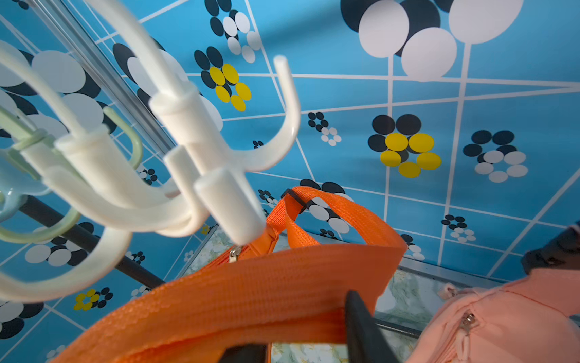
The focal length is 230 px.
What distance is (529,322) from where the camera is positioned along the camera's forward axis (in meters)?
0.198

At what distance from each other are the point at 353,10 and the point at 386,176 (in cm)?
24.0

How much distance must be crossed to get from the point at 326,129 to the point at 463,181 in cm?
21.8

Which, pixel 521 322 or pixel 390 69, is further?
pixel 390 69

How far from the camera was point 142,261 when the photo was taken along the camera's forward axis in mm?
679

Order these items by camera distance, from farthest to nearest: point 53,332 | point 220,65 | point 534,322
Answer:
1. point 53,332
2. point 220,65
3. point 534,322

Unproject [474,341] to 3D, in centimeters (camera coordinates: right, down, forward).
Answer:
(18.3, 14.8, 22.2)

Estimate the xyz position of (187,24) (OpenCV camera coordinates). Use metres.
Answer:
(-0.161, -0.230, 0.358)

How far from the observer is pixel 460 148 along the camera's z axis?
0.978 ft

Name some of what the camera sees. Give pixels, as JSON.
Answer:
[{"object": "cream plastic hook", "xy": [209, 145]}]

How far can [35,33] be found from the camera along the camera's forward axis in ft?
1.476

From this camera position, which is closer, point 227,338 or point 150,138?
point 227,338

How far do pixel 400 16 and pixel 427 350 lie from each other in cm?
34.2

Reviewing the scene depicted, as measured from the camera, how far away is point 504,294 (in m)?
0.209

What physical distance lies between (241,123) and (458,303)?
1.382 ft

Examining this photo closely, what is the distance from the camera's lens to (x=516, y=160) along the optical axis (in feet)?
0.905

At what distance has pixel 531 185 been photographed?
288 millimetres

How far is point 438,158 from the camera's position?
0.323m
